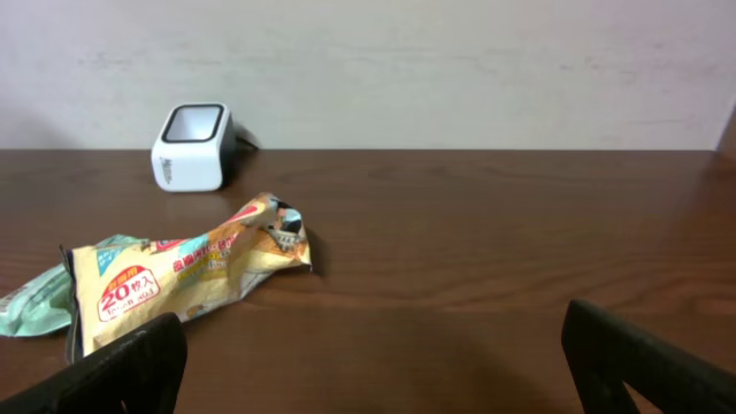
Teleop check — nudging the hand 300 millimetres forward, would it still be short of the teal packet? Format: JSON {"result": false}
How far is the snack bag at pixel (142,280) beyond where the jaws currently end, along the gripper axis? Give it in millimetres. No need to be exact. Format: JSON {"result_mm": 137}
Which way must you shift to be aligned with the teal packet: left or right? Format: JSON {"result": "left"}
